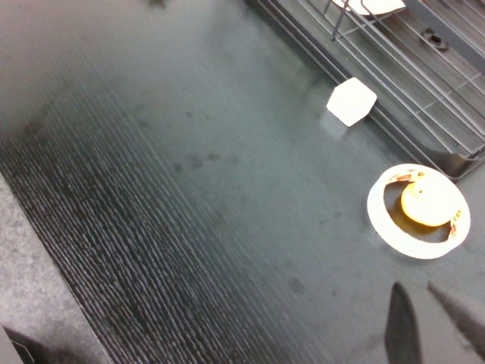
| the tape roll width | 91 mm |
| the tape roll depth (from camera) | 431 mm |
